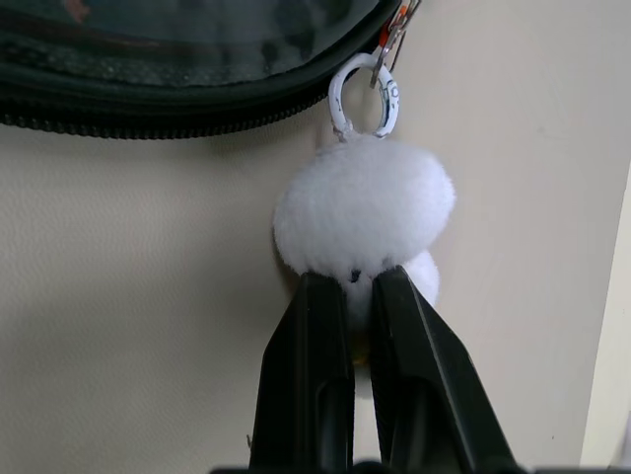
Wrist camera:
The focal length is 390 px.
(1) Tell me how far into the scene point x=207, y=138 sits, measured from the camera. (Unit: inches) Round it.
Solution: 4 inches
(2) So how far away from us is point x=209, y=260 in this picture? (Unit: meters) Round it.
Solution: 0.10 meters
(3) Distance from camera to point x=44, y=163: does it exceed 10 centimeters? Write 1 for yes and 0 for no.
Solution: 0
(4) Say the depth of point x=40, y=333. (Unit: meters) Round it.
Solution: 0.08 meters
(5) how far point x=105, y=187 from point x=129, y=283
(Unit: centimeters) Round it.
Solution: 2 centimeters
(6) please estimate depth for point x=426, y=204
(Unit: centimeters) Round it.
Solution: 8 centimeters
